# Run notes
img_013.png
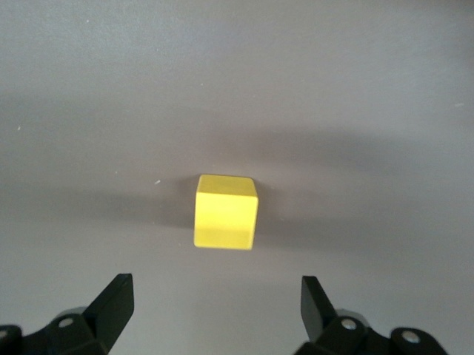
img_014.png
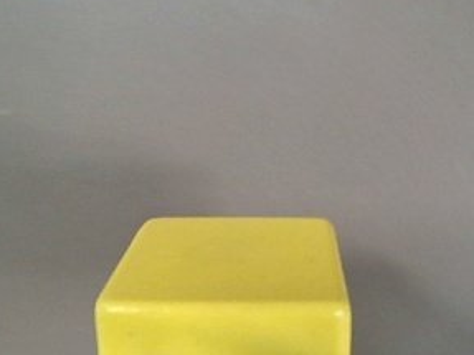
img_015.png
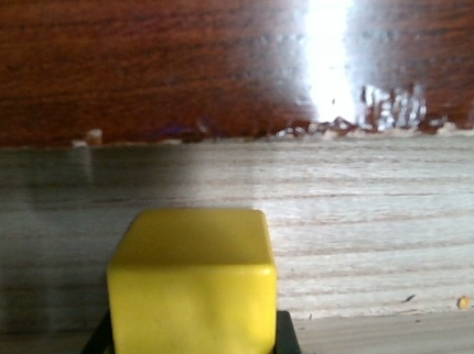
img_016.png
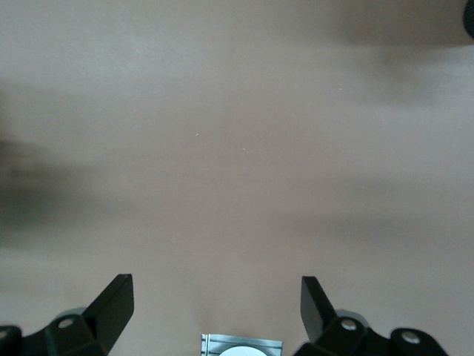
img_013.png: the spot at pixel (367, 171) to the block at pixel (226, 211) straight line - 14.4 cm.
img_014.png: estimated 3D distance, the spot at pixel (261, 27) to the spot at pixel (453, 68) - 6.9 cm.
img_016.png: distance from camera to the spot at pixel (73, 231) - 63.4 cm.
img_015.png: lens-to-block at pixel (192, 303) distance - 12.3 cm.
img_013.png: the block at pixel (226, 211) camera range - 22.9 cm.
